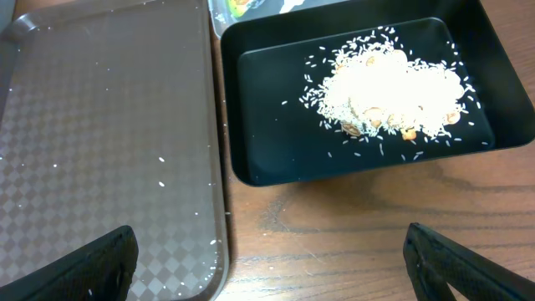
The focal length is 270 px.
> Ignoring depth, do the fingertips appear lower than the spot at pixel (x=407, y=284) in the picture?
No.
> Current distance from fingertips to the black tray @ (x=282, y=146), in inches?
8.0 inches.
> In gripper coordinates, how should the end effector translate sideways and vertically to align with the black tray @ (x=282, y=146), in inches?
0.7 inches right, then 1.9 inches down.
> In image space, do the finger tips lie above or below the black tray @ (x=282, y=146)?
Below.
